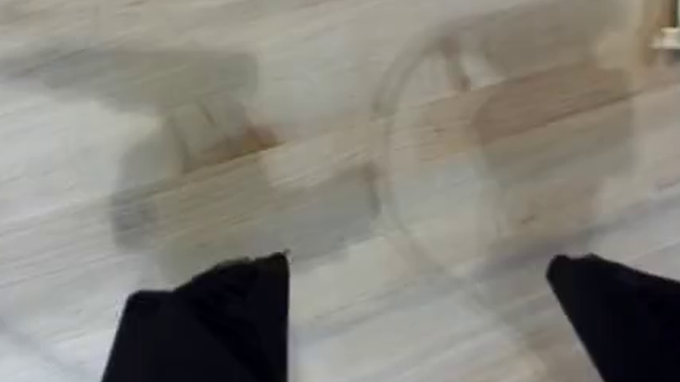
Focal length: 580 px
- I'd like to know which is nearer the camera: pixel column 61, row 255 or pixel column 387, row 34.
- Pixel column 61, row 255
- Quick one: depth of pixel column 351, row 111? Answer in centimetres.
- 44.7 centimetres
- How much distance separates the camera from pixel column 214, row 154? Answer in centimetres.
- 41.5 centimetres
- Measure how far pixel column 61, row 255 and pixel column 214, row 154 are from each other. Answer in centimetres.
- 12.9 centimetres
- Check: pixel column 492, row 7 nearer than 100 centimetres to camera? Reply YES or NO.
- YES
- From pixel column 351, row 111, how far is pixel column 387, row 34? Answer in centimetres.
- 6.5 centimetres
